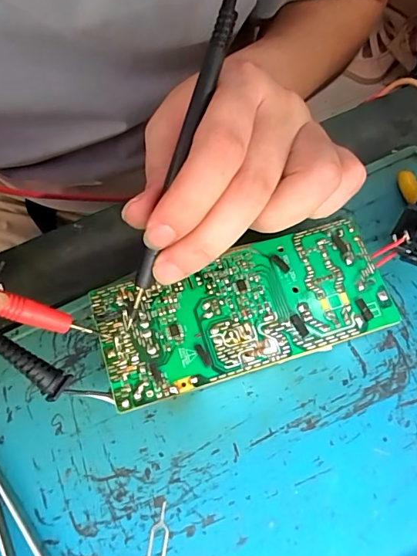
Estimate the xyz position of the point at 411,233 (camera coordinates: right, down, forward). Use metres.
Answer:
(0.096, -0.021, 0.207)

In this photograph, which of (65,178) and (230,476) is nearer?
(230,476)

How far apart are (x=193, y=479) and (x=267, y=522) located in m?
0.036

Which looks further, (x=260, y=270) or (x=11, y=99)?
(x=11, y=99)

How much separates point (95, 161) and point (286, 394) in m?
0.263

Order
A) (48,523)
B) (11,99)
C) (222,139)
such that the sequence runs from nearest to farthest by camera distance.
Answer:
(222,139), (48,523), (11,99)

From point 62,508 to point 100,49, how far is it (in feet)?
0.847

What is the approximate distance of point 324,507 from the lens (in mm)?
194

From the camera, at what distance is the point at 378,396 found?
8.32 inches

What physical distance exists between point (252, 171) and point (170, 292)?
68mm

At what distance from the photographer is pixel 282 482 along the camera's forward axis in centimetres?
19.8

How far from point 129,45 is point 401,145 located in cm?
18.2

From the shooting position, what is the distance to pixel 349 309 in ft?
0.663

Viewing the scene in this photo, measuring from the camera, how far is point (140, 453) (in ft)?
0.653

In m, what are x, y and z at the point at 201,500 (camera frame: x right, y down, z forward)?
(-0.003, 0.097, 0.193)

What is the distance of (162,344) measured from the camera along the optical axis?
0.634 feet

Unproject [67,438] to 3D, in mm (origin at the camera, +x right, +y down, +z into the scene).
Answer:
(-64, 73, 200)

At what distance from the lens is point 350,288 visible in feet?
0.676

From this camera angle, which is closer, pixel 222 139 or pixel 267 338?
pixel 222 139

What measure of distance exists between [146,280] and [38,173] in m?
0.234

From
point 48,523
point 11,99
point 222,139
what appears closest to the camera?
point 222,139

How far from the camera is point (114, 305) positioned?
0.198m

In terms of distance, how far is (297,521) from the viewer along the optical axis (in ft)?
0.629
